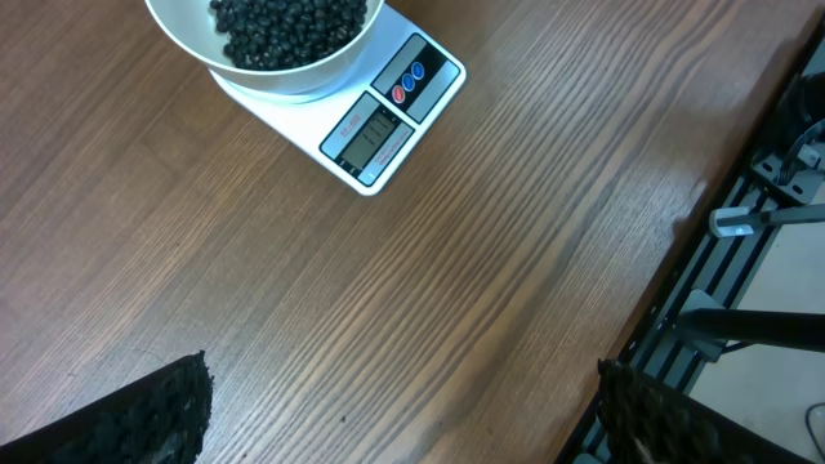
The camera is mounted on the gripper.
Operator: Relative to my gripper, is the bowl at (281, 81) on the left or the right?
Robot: left
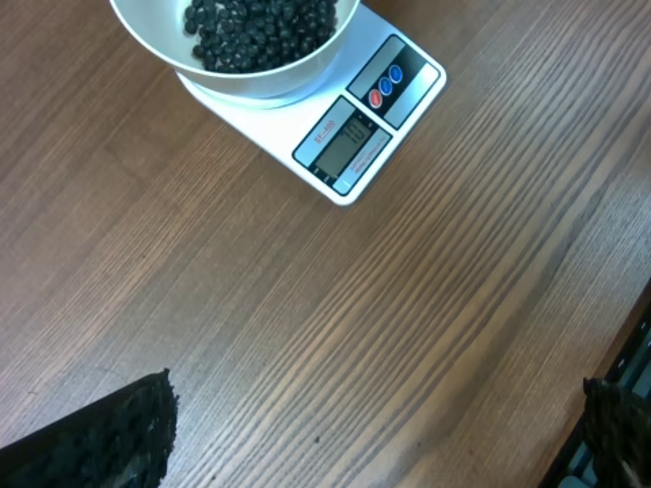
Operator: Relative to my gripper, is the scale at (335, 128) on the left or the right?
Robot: left
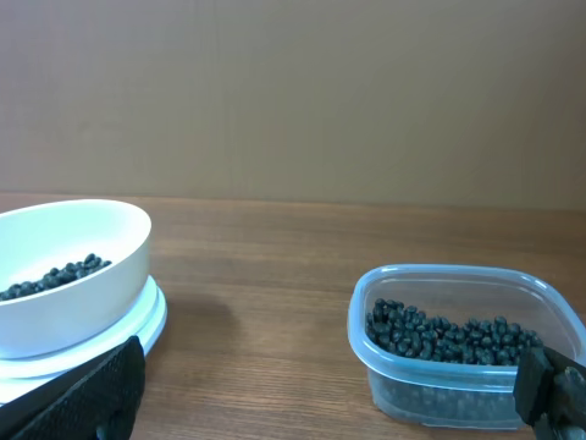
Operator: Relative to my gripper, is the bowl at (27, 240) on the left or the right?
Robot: left
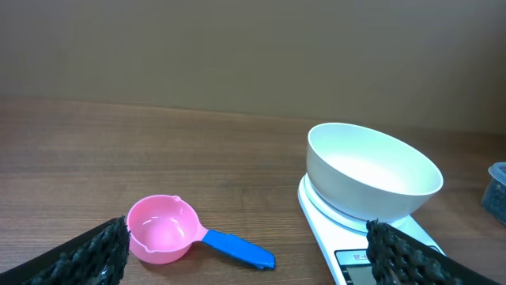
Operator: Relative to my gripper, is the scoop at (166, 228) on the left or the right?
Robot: left
